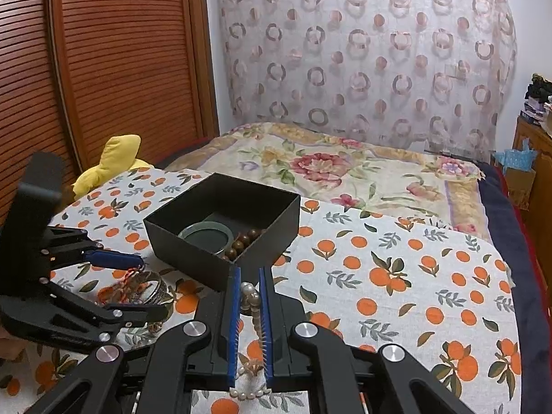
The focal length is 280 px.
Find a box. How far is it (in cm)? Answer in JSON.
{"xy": [245, 205], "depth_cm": 36.3}
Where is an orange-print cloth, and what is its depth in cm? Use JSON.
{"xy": [376, 279], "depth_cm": 26.9}
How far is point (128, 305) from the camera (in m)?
0.19
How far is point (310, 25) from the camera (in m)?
1.73
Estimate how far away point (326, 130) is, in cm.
210.0
